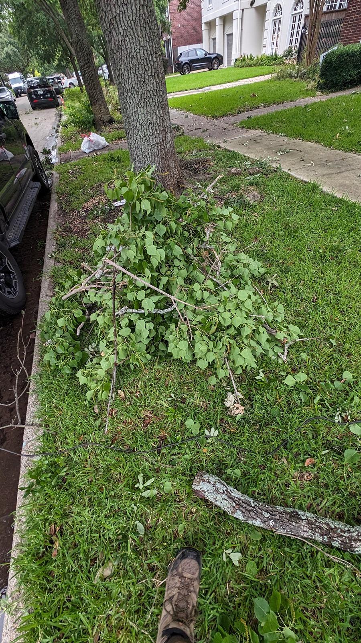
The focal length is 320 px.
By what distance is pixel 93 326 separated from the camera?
8.87ft

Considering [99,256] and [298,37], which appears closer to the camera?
[99,256]

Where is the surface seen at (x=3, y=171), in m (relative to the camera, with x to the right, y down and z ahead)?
(-2.04, -1.72, 3.65)

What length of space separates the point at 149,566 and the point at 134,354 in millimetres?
1166

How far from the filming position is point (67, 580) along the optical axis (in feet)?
4.94

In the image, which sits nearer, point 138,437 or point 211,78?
point 138,437

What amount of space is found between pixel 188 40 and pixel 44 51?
16.1 metres

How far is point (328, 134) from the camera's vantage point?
5812 millimetres

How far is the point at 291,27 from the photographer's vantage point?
1689cm

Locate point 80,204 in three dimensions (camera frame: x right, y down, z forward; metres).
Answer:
(-1.61, -1.88, 5.09)

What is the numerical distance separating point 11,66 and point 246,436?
71.1m

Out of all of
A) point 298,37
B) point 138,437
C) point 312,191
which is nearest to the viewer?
point 138,437

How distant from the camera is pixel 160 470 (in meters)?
1.85

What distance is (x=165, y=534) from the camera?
1609 millimetres

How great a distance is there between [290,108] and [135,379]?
8.59 meters

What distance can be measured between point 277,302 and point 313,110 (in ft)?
22.9

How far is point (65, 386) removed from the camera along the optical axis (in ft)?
7.76

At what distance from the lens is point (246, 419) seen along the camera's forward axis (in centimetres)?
203

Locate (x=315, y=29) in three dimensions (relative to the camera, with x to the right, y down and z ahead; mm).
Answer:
(4863, -10500, 11406)

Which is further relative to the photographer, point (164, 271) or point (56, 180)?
point (56, 180)

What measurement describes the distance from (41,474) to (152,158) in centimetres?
312

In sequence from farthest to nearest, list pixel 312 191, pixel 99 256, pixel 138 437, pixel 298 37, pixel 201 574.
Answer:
pixel 298 37
pixel 312 191
pixel 99 256
pixel 138 437
pixel 201 574

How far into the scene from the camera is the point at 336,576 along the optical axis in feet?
4.64
